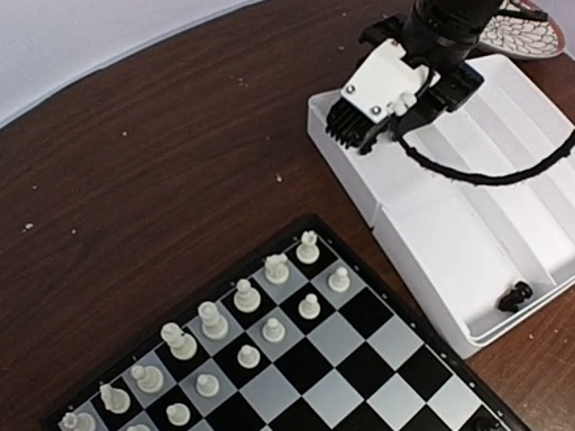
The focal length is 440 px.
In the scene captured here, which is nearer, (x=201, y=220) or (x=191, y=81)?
(x=201, y=220)

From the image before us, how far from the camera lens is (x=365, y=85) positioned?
0.31 metres

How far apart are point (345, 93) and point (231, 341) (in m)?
0.20

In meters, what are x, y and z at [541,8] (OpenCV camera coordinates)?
(0.395, -0.347, 0.577)

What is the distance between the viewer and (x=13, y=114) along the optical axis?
482 mm

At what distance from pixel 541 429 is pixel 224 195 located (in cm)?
34.1

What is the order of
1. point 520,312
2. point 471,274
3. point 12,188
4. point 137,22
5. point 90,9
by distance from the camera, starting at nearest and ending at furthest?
point 520,312 → point 471,274 → point 12,188 → point 90,9 → point 137,22

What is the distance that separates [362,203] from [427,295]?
10.0cm

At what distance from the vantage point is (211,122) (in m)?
0.45

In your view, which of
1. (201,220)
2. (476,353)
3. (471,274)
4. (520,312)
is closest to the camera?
(520,312)

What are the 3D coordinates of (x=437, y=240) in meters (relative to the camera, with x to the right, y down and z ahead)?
(0.131, 0.021, 0.370)

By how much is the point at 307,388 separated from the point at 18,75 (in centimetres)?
49.6

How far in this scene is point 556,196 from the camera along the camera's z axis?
381mm

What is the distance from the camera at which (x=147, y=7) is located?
526 millimetres

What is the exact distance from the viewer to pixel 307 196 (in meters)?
0.40

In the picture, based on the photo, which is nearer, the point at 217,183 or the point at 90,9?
the point at 217,183

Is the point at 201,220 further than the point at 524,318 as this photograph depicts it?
Yes

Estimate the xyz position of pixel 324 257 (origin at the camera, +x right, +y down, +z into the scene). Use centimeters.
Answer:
(3.0, 3.4, 34.7)

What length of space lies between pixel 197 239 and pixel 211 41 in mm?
296

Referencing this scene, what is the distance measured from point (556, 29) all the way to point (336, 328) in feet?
1.88

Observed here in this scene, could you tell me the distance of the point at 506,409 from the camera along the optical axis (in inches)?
10.94

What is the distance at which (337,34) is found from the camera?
546 mm

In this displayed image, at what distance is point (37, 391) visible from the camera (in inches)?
11.82
